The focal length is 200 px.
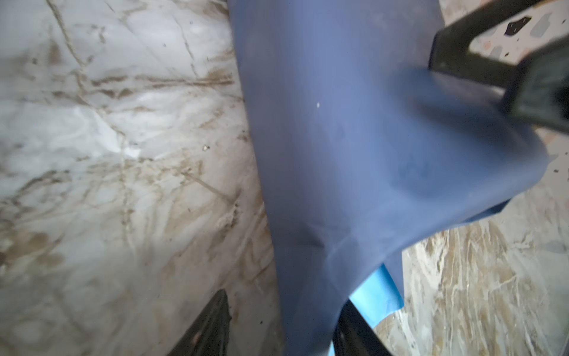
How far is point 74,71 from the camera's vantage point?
0.337 feet

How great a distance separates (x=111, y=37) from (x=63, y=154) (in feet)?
0.230

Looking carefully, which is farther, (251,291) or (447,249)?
(447,249)

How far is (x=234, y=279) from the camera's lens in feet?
0.362

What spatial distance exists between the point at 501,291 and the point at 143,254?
1.191 feet

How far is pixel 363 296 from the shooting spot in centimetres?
13.7

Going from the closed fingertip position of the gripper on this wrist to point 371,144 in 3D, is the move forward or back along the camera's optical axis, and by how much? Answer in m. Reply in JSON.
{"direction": "back", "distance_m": 0.027}

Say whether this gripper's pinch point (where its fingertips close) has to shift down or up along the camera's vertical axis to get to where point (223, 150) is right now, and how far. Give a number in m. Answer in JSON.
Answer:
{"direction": "up", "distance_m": 0.073}

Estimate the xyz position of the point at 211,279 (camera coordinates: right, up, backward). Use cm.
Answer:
(-3.7, -4.5, -10.6)

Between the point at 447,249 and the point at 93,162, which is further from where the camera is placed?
the point at 447,249

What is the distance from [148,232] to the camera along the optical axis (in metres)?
0.099

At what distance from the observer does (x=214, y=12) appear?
0.497 ft

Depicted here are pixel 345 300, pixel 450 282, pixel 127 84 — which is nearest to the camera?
pixel 345 300

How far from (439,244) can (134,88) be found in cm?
28.2

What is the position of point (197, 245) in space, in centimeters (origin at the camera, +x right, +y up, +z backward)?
(-4.5, -2.9, -10.7)

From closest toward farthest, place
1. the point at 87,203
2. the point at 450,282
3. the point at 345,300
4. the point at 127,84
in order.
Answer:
the point at 345,300 → the point at 87,203 → the point at 127,84 → the point at 450,282

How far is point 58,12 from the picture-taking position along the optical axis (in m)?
0.106

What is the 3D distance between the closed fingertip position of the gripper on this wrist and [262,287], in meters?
0.024

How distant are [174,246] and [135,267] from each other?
0.058 ft

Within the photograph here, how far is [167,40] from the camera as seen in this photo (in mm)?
129

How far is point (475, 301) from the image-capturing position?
204 millimetres

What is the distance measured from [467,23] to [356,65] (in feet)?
0.164

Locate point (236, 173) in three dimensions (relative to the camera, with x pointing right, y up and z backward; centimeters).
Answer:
(-2.9, 0.9, -12.6)

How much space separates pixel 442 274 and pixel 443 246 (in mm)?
27

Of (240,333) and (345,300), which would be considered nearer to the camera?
(345,300)

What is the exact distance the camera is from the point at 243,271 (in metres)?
0.113

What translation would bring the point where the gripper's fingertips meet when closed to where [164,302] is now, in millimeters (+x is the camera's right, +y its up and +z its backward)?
(-55, 0, -1)
